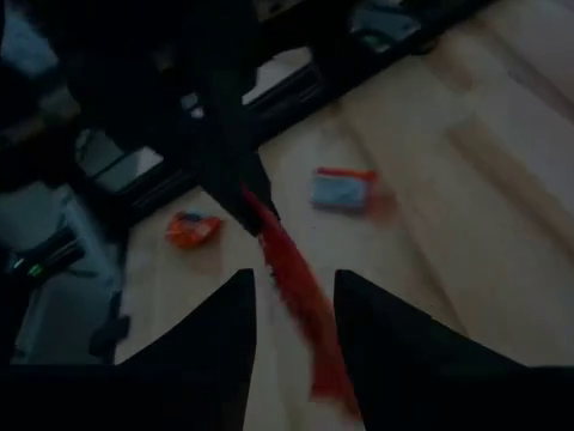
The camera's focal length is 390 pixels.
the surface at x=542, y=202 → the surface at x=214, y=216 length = 32 cm
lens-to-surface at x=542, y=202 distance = 28 cm
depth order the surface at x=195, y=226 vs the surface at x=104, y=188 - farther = The surface at x=104, y=188
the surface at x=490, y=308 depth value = 26 cm
